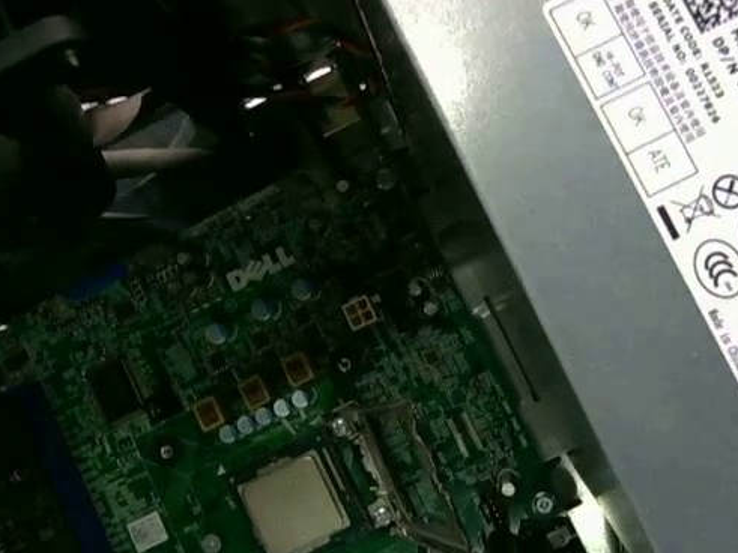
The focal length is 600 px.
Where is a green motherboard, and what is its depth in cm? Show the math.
Location: (280, 397)
Endpoints: (100, 516), (477, 326)
Size in the image = sqrt((477 - 100)^2 + (516 - 326)^2) = 422 px
Real size ≈ 15.9 cm
Distance from the camera = focal length * real size / size in the image = 600 * 15.9 / 422 = 22.6 cm
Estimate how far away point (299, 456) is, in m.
0.21
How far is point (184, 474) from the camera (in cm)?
22.2
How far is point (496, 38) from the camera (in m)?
0.08
